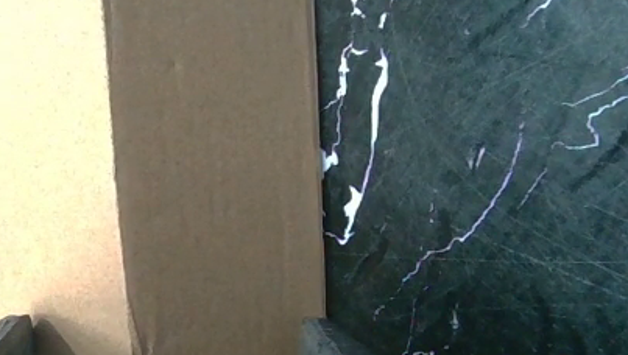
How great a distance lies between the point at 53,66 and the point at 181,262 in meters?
0.04

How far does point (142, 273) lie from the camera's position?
12.0 centimetres

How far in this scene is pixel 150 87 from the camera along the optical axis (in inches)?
4.82

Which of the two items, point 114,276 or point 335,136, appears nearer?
point 114,276

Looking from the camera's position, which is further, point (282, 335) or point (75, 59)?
point (282, 335)

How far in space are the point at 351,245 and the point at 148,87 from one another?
0.211ft

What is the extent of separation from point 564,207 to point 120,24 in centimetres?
8.7

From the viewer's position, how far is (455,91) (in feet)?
0.47

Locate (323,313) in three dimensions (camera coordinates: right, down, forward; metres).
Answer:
(0.002, 0.032, 0.159)

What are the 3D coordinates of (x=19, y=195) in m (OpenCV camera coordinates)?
(-0.062, 0.003, 0.136)

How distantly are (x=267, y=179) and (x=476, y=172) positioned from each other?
42 mm

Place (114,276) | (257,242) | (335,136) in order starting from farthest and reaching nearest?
(335,136), (257,242), (114,276)

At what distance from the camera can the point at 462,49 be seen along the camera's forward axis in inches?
5.65

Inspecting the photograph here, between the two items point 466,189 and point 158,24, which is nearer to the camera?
point 158,24

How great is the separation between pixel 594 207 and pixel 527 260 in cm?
1.6

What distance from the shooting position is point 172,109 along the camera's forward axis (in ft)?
0.41

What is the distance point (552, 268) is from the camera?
0.443 feet

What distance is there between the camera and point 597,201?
13.0 centimetres

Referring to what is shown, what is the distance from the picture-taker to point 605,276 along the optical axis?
0.13 metres

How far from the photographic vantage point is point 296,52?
15.4cm

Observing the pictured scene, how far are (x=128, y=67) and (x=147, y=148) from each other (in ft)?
0.05

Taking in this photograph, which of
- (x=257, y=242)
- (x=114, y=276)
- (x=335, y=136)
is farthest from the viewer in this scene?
(x=335, y=136)

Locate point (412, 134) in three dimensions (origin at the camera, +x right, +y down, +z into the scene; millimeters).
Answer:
(20, -9, 151)
